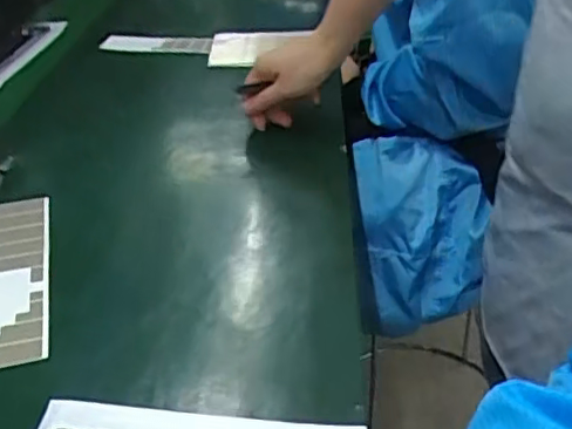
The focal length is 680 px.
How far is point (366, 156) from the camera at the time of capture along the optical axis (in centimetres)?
90.9

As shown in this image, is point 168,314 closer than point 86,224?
Yes

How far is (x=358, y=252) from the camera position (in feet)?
2.972

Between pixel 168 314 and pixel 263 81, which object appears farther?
pixel 263 81

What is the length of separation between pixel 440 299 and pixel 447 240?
7.8 centimetres

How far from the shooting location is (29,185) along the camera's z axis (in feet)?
2.184

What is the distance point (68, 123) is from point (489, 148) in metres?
0.552

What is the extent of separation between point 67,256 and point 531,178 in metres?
0.419

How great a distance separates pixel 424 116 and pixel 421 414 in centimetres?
67.8

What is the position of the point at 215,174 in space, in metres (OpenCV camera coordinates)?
(-0.073, -0.042, 0.701)

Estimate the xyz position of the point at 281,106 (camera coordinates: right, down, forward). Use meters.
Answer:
(-0.004, -0.117, 0.733)

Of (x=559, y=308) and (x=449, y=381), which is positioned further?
(x=449, y=381)

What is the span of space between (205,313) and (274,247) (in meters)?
0.099

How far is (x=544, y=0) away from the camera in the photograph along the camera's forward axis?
0.563 m

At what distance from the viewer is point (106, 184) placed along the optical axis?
2.286 feet

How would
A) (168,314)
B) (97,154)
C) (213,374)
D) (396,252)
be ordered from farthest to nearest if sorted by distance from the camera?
(396,252)
(97,154)
(168,314)
(213,374)

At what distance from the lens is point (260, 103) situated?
0.735 meters

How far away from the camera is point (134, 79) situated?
938 millimetres

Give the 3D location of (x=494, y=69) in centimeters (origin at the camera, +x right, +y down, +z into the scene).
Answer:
(23.9, -16.6, 77.8)

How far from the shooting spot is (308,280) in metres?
0.553

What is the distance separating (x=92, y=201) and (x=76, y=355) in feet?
0.730

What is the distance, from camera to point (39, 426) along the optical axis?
420 mm

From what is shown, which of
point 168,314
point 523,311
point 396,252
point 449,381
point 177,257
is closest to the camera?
point 168,314
